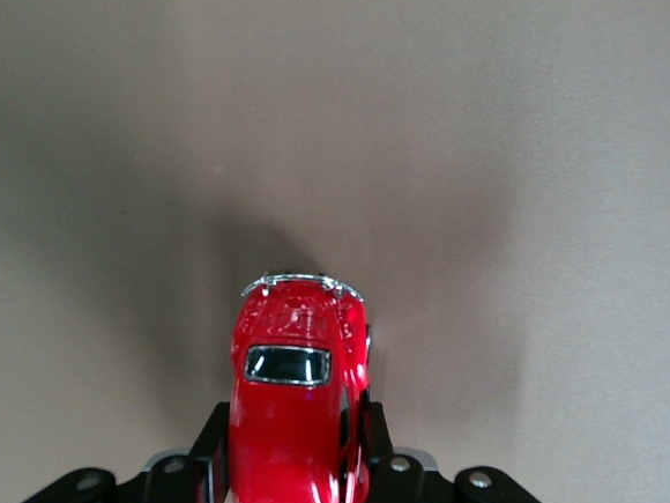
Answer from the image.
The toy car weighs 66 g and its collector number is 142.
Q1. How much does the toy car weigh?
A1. 66 g

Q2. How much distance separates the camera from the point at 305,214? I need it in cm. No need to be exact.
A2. Around 15 centimeters.

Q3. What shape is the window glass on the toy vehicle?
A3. A rounded rectangle

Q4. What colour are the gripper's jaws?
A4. Black

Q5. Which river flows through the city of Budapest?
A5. The Danube flows through Budapest.

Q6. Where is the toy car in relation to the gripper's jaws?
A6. The toy car is between the gripper's two jaws.

